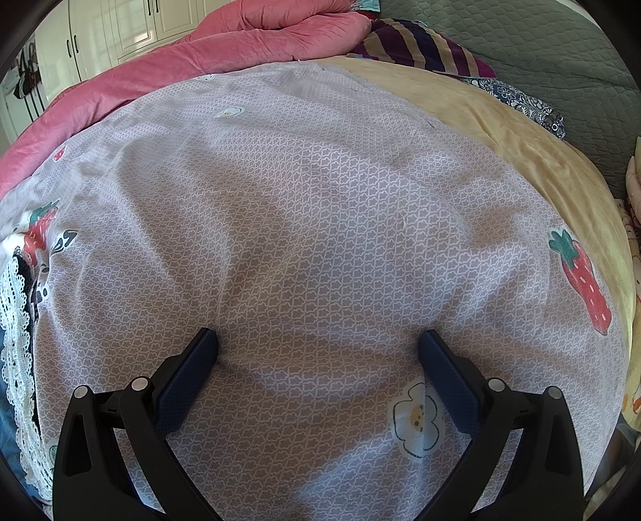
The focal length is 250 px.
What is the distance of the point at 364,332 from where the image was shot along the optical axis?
86mm

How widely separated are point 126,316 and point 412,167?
0.539ft

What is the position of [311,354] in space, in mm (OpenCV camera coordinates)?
(-2, 32, 82)

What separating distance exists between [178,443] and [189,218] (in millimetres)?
103

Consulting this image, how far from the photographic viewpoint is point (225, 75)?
28.4 cm

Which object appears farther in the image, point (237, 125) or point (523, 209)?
point (237, 125)

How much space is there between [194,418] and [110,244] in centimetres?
10.5

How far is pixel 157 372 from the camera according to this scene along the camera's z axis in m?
0.06

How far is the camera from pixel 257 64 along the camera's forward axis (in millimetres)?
396

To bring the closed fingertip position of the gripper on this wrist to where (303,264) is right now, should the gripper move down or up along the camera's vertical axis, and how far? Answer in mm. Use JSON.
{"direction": "up", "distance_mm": 36}

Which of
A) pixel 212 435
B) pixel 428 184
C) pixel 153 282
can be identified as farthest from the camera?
pixel 428 184

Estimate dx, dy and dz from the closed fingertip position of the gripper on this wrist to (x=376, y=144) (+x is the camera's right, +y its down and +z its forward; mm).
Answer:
(36, -113, 11)

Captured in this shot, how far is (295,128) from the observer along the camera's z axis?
0.15 m

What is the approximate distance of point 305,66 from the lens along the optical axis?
0.32m

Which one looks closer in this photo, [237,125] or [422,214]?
[422,214]

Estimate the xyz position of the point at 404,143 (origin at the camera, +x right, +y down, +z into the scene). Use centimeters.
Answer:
(5.7, -7.9, 14.0)

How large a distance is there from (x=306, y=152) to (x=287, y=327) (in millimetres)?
86

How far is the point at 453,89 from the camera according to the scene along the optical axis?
1.131ft

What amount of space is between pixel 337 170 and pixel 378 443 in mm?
113

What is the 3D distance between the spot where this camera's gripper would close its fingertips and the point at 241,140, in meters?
0.13

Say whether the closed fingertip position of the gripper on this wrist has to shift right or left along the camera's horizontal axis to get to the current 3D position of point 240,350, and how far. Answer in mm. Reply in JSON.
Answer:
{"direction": "left", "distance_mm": 30}

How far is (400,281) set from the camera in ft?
0.31

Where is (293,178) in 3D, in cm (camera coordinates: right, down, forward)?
(-1.2, -4.2, 11.6)

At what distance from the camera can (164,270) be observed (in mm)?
96

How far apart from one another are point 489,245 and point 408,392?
2.83 inches

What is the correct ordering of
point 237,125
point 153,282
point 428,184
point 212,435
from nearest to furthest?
point 212,435 → point 153,282 → point 428,184 → point 237,125
